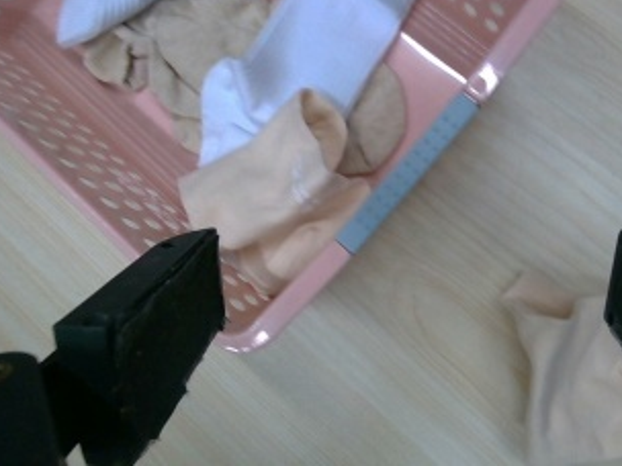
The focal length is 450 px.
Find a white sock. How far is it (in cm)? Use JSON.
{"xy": [328, 35], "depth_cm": 25.8}
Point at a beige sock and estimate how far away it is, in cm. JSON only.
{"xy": [602, 417], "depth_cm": 24.0}
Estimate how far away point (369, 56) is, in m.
0.256
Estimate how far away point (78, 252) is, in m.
0.285
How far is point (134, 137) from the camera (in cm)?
28.2
